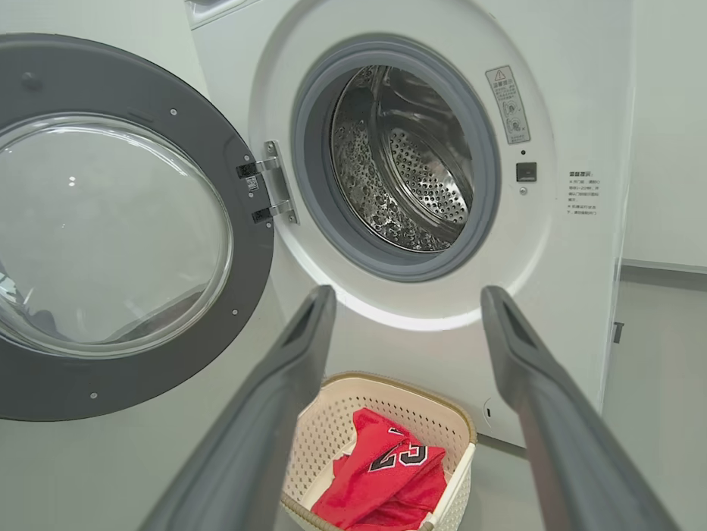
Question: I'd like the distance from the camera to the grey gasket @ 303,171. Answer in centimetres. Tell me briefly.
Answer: The grey gasket @ 303,171 has a depth from the camera of 60.8 cm.

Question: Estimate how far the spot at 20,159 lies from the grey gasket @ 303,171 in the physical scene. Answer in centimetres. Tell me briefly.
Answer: The straight-line distance between the grey gasket @ 303,171 and the spot at 20,159 is 33.2 cm.

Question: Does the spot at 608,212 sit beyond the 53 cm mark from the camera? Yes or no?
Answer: no

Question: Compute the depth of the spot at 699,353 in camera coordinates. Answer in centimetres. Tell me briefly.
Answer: From the viewpoint of this photo, the spot at 699,353 is 67.8 cm away.

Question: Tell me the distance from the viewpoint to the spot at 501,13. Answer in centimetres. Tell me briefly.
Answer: The distance from the camera to the spot at 501,13 is 34.7 cm.

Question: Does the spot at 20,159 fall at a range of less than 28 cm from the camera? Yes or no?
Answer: no

